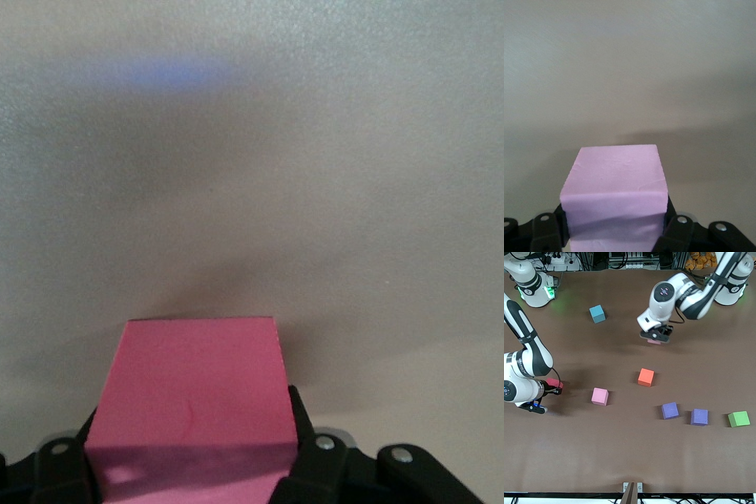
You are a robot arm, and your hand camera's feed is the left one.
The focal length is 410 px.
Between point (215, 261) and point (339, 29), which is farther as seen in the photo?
point (215, 261)

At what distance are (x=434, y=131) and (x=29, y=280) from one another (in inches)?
6.02

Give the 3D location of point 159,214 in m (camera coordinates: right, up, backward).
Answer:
(-0.032, 0.013, -0.141)

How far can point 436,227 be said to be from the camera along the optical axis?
0.493 feet

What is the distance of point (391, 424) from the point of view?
19.6 centimetres

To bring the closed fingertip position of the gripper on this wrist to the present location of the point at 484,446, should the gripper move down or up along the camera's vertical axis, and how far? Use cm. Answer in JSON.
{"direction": "down", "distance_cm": 3.7}

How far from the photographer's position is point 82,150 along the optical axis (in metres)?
0.13

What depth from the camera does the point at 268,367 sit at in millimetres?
141

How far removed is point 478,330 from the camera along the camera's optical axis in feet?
0.57

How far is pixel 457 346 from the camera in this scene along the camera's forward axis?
17.6cm

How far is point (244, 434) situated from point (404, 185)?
96mm

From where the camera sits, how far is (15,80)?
0.388 ft

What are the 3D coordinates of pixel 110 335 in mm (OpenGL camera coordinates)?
(-58, -34, -163)

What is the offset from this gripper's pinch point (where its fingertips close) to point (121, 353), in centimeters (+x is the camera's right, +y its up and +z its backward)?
(-2.8, 2.4, 1.8)

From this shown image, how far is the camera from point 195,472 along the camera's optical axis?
0.12 m

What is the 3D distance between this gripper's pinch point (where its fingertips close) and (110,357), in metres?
0.04

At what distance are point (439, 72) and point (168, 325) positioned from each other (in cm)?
12.7

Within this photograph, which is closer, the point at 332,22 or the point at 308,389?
the point at 332,22

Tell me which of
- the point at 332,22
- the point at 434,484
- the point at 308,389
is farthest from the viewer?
the point at 308,389

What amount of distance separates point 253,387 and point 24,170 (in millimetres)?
104

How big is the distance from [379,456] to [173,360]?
0.07 metres

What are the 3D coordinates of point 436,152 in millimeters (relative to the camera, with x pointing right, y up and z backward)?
(61, 33, -138)

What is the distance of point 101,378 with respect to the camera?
17.3 cm

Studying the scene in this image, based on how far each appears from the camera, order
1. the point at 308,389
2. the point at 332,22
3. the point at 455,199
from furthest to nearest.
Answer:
the point at 308,389 → the point at 455,199 → the point at 332,22

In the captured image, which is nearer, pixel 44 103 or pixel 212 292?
pixel 44 103

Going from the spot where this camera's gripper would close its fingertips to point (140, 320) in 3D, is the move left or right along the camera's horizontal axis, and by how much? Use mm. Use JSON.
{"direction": "left", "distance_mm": 25}

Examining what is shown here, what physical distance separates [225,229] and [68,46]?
7.5 cm
